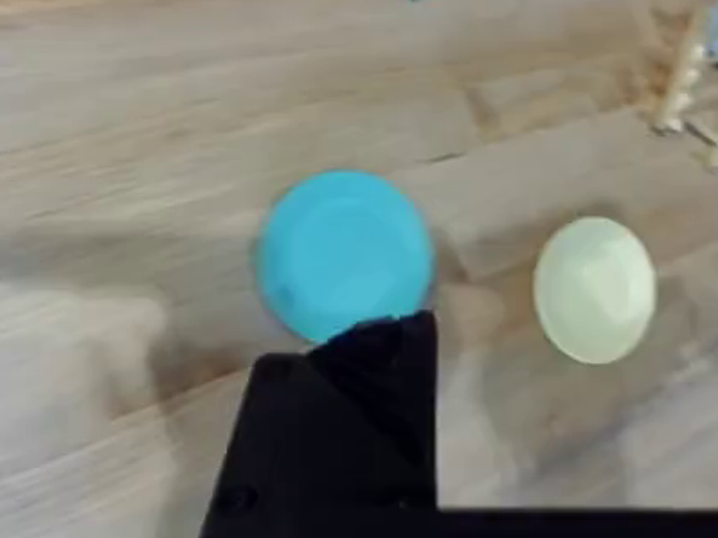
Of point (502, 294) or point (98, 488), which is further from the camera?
point (502, 294)

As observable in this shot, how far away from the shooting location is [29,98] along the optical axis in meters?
0.39

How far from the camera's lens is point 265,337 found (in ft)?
1.36

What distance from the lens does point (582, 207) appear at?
0.50 meters

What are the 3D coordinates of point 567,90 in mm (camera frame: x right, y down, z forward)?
(165, -141, 504)

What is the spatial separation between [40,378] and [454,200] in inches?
10.88

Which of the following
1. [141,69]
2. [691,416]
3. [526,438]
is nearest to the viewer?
[141,69]

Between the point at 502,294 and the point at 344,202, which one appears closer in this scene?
the point at 344,202

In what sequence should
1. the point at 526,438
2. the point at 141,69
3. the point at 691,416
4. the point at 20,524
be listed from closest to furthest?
the point at 20,524 < the point at 141,69 < the point at 526,438 < the point at 691,416

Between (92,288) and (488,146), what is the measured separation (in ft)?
0.91

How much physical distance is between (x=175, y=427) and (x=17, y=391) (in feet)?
0.27

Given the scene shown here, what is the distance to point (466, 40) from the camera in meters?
0.48

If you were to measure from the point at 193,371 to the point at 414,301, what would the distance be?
145 mm

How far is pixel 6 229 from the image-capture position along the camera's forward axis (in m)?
0.38

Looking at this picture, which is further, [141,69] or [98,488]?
[141,69]

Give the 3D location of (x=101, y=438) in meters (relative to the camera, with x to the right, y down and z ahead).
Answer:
(-0.140, 0.094, 0.380)

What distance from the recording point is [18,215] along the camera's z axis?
14.86 inches

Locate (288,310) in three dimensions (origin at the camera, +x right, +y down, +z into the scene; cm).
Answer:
(-4.2, 2.6, 41.3)

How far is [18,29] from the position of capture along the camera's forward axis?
386 millimetres

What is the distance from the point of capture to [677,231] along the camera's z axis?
530mm

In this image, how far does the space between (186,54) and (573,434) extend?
1.228 feet

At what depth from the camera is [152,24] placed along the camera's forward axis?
0.41 meters

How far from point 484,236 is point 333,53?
163 millimetres
